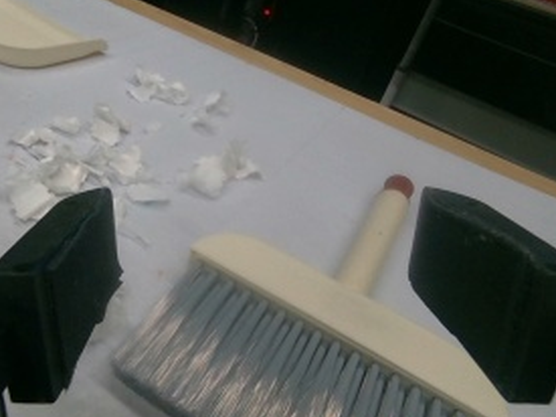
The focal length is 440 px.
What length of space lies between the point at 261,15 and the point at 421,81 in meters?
0.787

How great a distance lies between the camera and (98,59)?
0.399 metres

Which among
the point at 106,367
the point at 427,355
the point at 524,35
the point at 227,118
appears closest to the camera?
the point at 106,367

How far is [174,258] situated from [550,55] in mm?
1625

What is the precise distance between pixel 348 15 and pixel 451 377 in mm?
1776

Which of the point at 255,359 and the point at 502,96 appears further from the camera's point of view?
the point at 502,96

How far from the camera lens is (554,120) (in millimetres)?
1568

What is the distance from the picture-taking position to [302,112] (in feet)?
1.426

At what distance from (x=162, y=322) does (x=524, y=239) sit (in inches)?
6.43

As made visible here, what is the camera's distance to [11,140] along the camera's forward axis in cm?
27.5

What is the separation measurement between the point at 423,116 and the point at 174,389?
172.7cm

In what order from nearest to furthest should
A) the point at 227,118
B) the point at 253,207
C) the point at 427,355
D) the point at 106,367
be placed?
1. the point at 106,367
2. the point at 427,355
3. the point at 253,207
4. the point at 227,118

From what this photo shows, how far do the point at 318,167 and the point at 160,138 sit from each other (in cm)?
12.8

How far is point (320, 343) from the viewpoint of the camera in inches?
8.47

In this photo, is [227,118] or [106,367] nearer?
[106,367]

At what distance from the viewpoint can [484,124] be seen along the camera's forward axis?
1.668 meters

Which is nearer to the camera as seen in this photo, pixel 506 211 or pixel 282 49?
pixel 506 211

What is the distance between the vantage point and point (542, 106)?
1.563 m

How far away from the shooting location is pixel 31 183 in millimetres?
250

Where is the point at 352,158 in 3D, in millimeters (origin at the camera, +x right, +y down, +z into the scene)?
(63, -43, 391)

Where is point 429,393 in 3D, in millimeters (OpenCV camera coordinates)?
(67, 83, 206)

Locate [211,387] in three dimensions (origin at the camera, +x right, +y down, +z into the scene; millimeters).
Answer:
(-29, 77, 187)

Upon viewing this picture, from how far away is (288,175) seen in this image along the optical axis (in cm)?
34.0
